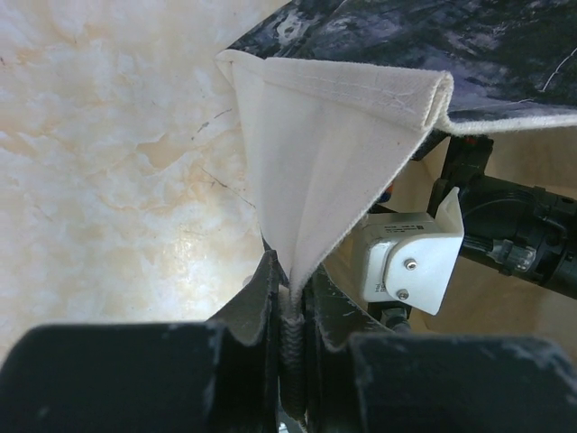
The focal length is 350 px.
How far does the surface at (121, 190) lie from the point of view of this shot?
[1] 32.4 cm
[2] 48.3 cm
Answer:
[1]
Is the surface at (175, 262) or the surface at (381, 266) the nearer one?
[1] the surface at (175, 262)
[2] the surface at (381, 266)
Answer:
[2]
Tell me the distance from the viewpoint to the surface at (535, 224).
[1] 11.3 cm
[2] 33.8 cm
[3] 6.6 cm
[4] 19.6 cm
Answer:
[4]
